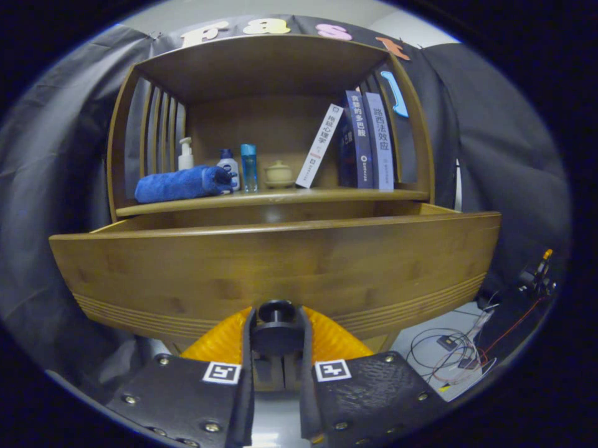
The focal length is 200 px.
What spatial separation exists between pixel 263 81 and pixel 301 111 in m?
0.171

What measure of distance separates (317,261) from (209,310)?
0.100 meters

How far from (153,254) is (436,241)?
24.3 centimetres

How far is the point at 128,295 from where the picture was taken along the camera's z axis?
0.131 metres

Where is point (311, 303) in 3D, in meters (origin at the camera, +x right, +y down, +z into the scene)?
(0.011, 0.072, 0.150)

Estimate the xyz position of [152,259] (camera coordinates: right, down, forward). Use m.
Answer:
(-0.116, 0.032, 0.129)

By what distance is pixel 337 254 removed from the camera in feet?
0.476

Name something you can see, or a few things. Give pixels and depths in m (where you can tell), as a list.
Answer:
- countertop (336, 195): 0.276 m
- small lidded pot (279, 175): 0.494 m
- rolled blue towel (183, 183): 0.292 m
- round dark drawer knob (276, 311)
- white pump bottle (185, 154): 0.445 m

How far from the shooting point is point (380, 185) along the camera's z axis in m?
0.384

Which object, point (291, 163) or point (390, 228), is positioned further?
point (291, 163)

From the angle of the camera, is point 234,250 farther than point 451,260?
No

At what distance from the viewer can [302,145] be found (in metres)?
0.581

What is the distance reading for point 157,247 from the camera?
128 millimetres

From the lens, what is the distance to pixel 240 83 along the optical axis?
1.377ft

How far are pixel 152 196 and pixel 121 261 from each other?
214mm

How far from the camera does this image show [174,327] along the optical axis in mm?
141

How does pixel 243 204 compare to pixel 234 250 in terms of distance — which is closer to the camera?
pixel 234 250

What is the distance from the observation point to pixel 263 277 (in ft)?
0.466
